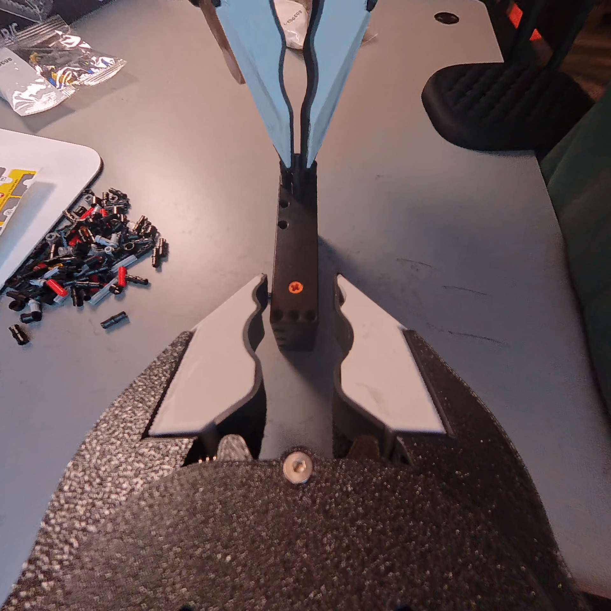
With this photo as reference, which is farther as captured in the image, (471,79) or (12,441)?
(471,79)

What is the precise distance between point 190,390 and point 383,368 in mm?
58

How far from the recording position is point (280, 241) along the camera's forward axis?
14.3 cm

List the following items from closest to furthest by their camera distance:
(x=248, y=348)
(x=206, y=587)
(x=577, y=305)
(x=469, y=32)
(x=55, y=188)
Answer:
(x=206, y=587) < (x=248, y=348) < (x=577, y=305) < (x=55, y=188) < (x=469, y=32)

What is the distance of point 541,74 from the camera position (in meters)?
0.29

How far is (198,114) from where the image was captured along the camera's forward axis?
0.908 ft

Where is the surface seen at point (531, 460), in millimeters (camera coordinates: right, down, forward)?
(133, 92, 151)

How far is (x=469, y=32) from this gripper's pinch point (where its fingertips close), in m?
0.48

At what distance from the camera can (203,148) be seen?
256mm

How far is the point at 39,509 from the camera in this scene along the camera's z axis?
0.14 metres

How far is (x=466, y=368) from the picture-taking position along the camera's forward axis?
17.3 cm

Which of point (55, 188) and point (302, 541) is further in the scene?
point (55, 188)

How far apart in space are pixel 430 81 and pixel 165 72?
1.017 ft

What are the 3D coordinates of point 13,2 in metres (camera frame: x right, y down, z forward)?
(-0.337, -0.350, 0.296)

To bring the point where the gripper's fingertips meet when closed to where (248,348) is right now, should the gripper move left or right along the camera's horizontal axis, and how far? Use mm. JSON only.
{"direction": "left", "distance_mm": 19}

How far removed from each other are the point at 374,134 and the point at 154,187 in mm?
226

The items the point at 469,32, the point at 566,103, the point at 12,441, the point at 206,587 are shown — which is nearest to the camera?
the point at 206,587

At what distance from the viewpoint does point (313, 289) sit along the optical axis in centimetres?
13.2

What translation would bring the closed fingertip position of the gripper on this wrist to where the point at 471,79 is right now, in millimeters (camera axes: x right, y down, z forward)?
(181, -232, 126)

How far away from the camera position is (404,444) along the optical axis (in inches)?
2.41

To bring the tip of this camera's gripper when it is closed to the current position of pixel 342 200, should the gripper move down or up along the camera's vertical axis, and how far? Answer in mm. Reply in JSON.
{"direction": "up", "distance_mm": 81}

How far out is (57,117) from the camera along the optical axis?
10.63 inches

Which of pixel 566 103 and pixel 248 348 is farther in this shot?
pixel 566 103

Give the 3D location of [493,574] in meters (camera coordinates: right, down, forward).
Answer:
(0.029, 0.042, 0.040)

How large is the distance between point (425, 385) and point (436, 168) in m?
0.25

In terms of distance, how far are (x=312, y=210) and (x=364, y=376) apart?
10.8 cm

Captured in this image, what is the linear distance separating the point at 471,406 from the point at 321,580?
0.176ft
